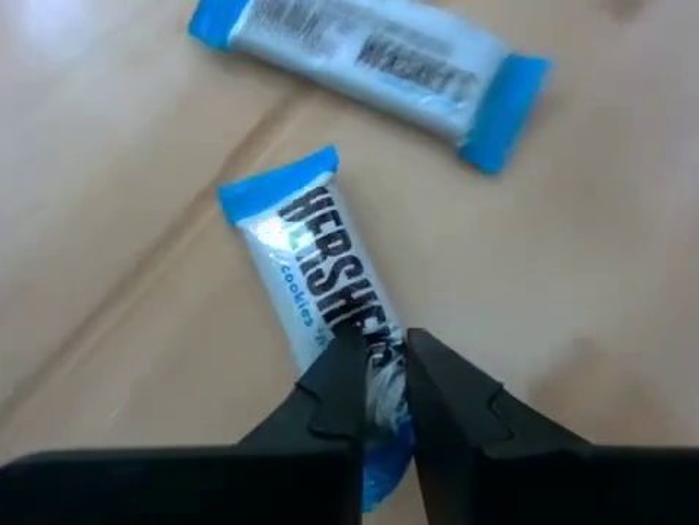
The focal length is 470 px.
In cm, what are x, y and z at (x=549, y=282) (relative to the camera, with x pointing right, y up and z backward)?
(5.4, -0.5, -12.7)

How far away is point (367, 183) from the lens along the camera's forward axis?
0.13m

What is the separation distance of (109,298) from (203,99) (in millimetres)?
61

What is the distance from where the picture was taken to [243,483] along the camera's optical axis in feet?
0.11

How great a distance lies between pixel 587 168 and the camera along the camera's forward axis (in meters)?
0.13

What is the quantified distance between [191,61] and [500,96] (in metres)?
0.09

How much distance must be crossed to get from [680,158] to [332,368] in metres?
0.12

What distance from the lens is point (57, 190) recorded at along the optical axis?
0.13m

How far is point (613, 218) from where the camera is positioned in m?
0.13

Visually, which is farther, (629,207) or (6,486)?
(629,207)

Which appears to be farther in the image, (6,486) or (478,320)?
(478,320)

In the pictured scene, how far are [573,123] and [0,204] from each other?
16.1cm

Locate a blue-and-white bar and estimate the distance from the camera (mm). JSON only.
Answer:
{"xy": [316, 285], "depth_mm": 109}

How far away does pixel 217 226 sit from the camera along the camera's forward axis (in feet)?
0.42

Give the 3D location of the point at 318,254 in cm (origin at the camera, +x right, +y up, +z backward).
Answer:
(-0.7, 0.2, -11.0)

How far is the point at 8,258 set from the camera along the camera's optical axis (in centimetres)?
12.5

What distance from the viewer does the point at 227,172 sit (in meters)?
0.13
